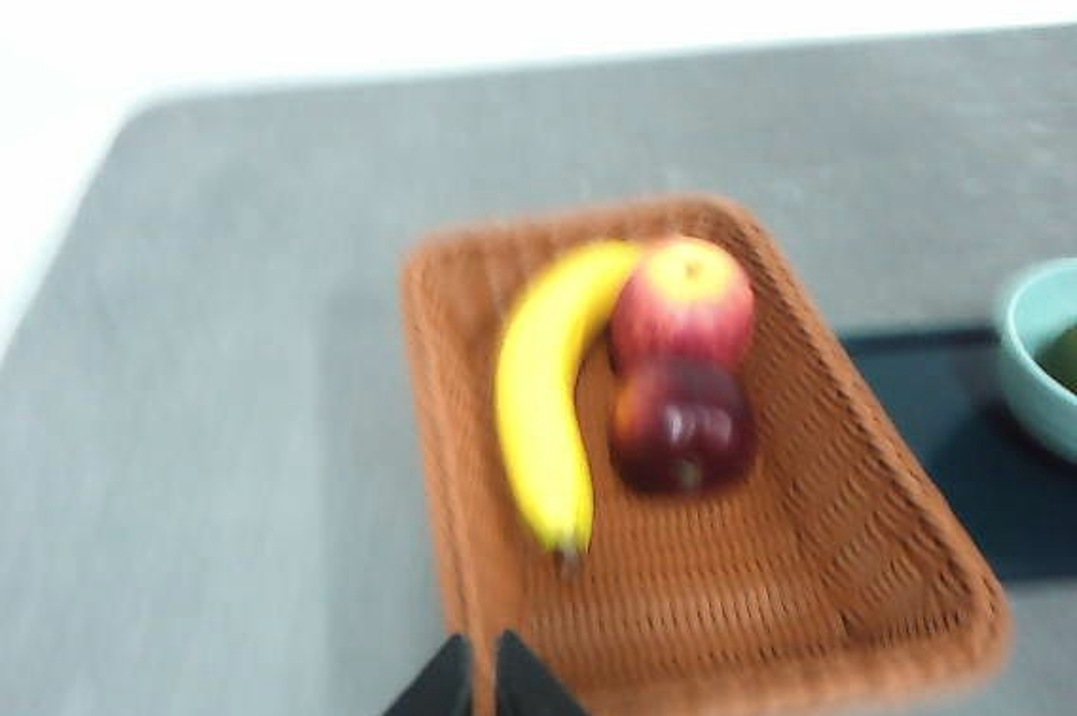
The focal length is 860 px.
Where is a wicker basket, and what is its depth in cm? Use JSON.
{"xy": [818, 588], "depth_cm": 36.8}
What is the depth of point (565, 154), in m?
0.63
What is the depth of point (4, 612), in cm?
39.6
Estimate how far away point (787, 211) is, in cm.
56.8
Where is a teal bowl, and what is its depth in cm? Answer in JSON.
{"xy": [1041, 298], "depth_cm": 41.8}
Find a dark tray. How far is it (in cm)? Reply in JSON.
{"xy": [1011, 493], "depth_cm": 40.2}
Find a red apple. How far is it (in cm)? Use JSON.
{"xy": [687, 298], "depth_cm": 40.0}
